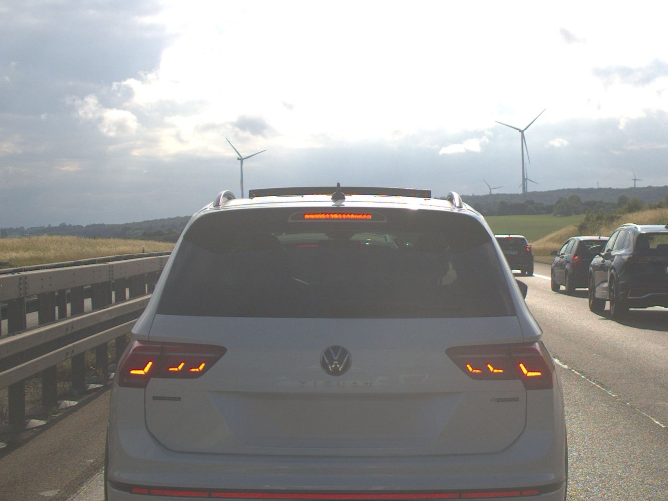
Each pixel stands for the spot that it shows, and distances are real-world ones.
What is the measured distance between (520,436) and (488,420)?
131mm

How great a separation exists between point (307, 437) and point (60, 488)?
3767mm

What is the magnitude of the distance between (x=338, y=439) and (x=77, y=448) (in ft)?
17.3

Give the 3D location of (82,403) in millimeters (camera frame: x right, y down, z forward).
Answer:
(-2345, 1413, 13363)

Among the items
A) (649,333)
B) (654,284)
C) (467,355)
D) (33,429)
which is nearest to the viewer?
(467,355)

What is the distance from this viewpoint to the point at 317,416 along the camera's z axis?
16.9 feet

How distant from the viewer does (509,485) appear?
5.04 metres

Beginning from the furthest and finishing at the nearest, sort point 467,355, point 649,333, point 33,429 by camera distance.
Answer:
point 649,333 > point 33,429 > point 467,355

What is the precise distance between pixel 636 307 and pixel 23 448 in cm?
1563

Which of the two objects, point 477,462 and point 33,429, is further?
point 33,429

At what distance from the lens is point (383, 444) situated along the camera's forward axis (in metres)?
5.30

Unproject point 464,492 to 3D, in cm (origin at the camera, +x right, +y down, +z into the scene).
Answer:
(47, 88, 522)

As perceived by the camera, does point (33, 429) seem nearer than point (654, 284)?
Yes

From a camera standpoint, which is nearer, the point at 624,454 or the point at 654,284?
the point at 624,454

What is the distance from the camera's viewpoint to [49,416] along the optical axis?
12447 mm

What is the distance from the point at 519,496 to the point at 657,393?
8560 mm

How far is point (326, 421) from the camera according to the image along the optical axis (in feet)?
16.8

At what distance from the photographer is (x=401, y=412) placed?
510cm

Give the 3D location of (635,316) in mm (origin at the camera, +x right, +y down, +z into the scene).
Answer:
(5125, 1119, 24240)

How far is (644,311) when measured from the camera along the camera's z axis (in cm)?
2426

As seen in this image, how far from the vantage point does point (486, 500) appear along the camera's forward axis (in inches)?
198

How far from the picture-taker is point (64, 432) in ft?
36.6

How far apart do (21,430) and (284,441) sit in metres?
6.70
